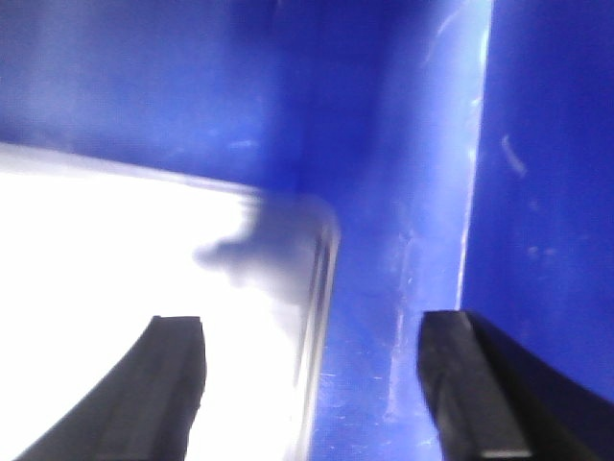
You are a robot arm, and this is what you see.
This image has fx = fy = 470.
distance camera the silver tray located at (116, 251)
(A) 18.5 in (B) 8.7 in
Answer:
(B)
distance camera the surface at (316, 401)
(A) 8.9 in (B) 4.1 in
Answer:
(A)
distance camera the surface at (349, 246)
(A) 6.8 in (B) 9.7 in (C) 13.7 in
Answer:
(B)
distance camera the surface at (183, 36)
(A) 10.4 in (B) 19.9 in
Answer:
(A)
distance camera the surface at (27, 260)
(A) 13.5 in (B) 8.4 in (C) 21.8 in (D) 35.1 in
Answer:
(B)
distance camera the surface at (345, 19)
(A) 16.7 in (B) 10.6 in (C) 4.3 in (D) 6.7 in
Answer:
(B)
